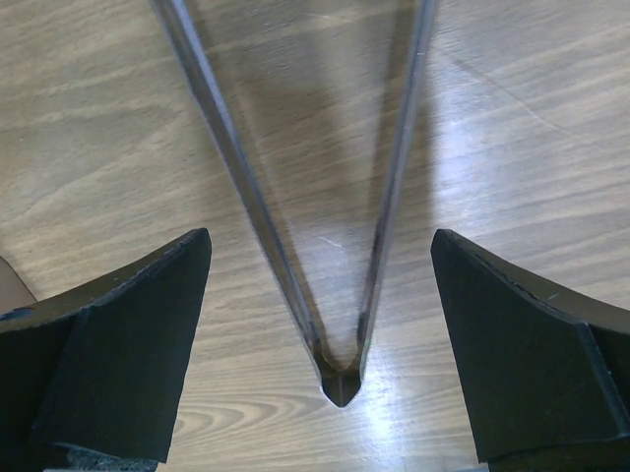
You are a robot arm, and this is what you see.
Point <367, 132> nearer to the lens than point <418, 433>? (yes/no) yes
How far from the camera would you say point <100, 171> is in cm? 16.4 cm
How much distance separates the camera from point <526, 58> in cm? 13.8 cm
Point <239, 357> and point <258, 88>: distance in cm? 12.4 cm
